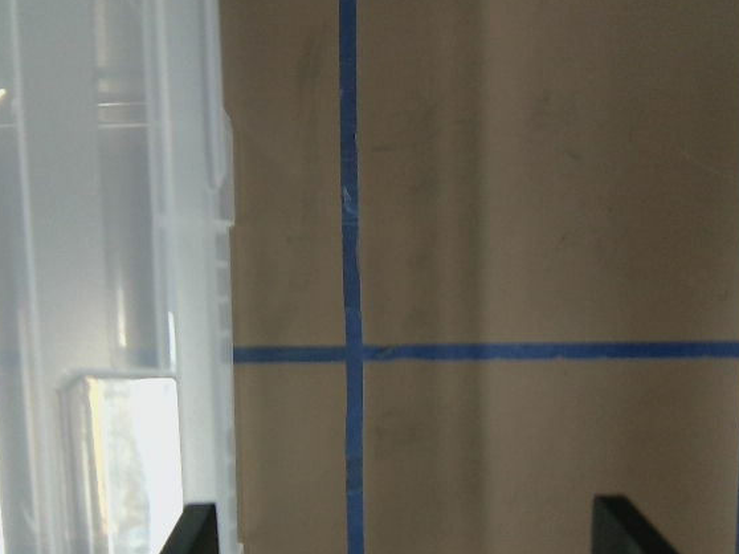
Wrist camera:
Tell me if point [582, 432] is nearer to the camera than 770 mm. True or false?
True.
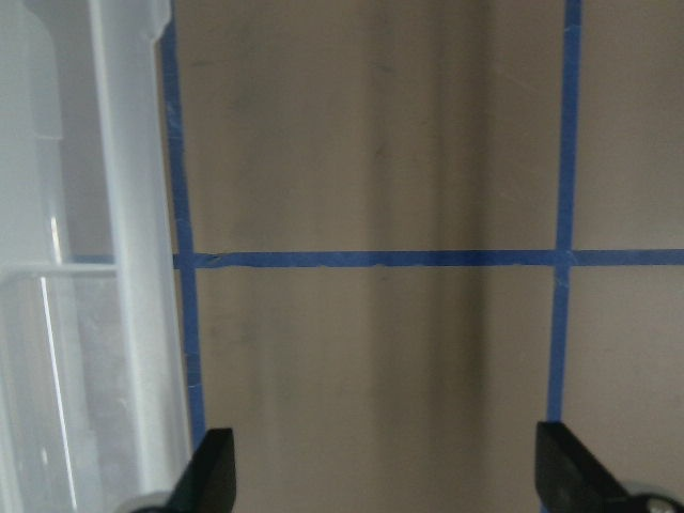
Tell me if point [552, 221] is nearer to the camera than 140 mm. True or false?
False.
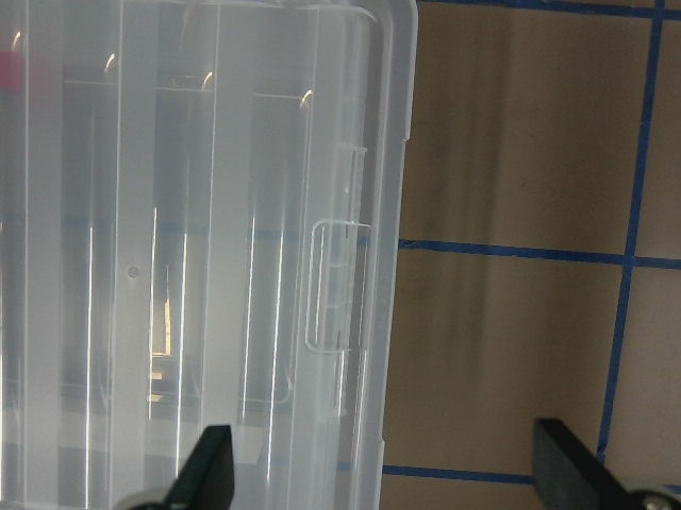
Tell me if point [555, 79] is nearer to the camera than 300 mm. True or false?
False.
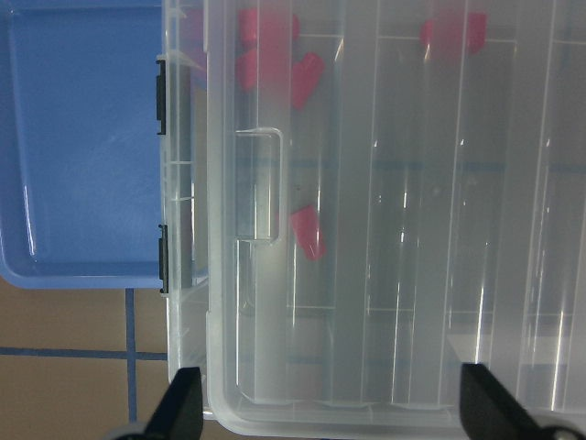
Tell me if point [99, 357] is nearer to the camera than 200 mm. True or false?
False.
